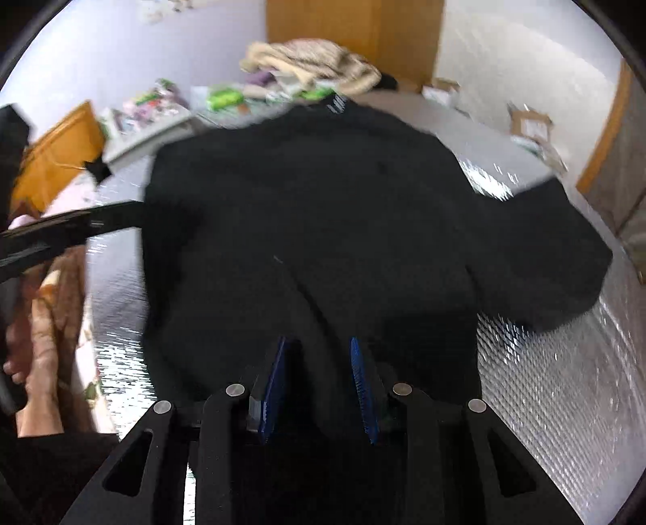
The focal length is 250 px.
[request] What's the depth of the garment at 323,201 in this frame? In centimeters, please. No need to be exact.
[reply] 19 centimeters.
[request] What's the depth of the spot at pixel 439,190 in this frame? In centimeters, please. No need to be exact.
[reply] 20 centimeters.
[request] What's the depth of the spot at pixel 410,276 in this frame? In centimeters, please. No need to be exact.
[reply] 15 centimeters.
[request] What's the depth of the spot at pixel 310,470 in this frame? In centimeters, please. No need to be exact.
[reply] 10 centimeters.
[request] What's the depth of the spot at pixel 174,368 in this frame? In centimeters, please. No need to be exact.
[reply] 12 centimeters.
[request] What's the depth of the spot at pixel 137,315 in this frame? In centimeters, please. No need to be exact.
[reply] 14 centimeters.
